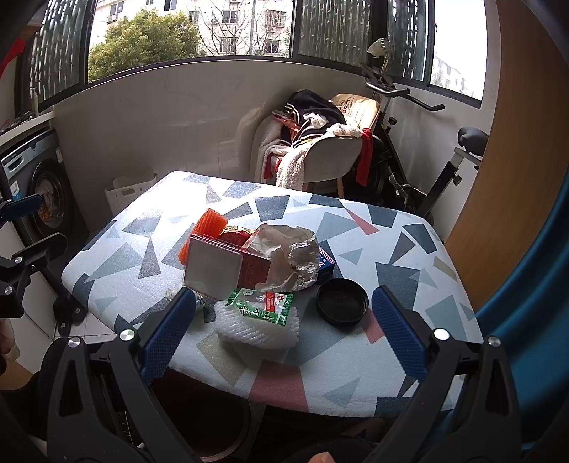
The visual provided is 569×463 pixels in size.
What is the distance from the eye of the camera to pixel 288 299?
1.024 ft

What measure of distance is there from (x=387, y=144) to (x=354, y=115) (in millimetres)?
257

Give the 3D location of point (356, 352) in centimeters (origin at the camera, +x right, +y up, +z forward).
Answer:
(11.2, -19.5, 29.2)

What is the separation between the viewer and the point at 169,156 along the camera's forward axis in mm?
1170

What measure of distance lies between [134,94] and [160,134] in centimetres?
32.0

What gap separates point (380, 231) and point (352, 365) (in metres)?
0.38

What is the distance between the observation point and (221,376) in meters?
0.25

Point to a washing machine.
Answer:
(46, 192)

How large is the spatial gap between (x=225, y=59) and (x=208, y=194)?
3.079ft

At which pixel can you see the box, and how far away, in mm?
[217, 267], 348 mm

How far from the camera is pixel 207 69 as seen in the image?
94.8 centimetres

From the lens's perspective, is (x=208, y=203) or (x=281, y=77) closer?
(x=208, y=203)

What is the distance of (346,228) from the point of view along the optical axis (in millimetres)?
553

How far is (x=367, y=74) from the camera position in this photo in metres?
1.01

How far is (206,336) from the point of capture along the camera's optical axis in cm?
30.1

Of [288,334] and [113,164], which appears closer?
[288,334]

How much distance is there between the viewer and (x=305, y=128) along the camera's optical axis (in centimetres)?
102.1

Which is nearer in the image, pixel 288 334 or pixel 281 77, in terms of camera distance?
pixel 288 334

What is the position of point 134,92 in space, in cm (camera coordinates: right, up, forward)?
(-84.8, 76.7, 84.0)
